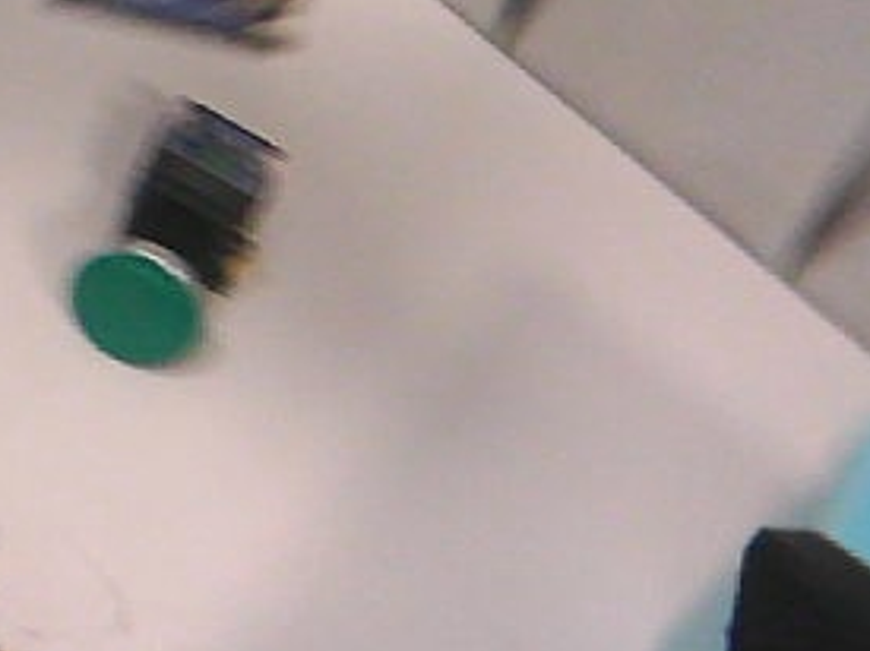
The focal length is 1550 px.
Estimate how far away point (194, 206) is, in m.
0.447
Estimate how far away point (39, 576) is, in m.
0.393
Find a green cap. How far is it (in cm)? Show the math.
Location: (137, 298)
Edges: (74, 304), (200, 304)
Size in pixels = 200 - 74 = 126 px
Real size ≈ 3.6 cm
Depth = focal length · real size / size in pixels = 1550 · 3.6 / 126 = 44.3 cm
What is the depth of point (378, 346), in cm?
48.0
